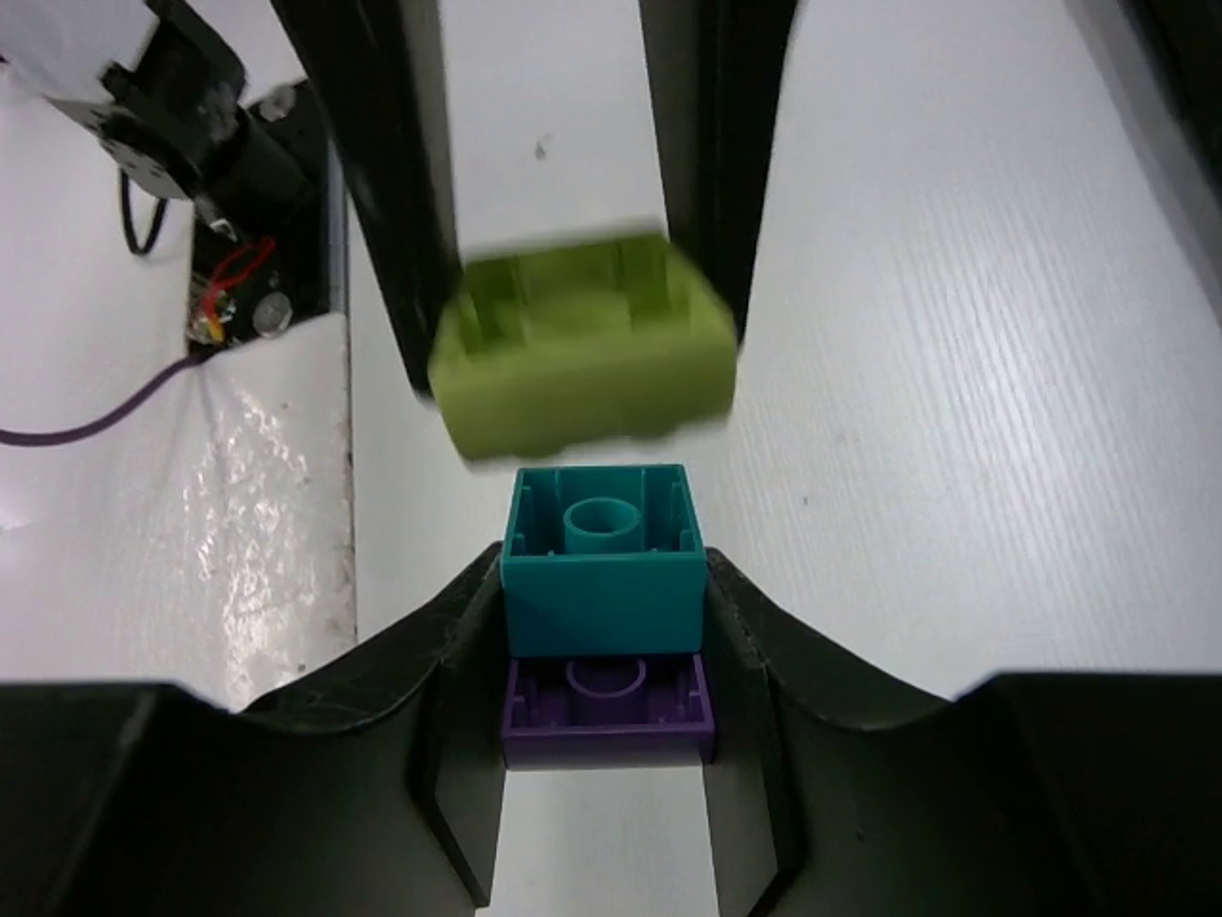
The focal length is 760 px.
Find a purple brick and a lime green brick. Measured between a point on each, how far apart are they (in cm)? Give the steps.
Purple brick: at (583, 711), depth ≈ 11.7 cm
Lime green brick: at (592, 342), depth ≈ 8.0 cm
Offset across the image ≈ 5.2 cm
Depth offset = 11.7 - 8.0 = 3.7 cm
Total distance = √(offset across the image² + depth offset²) = √(5.2² + 3.7²) = 6.4 cm
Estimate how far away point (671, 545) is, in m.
0.14
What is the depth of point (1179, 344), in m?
0.30
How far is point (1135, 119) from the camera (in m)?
0.33
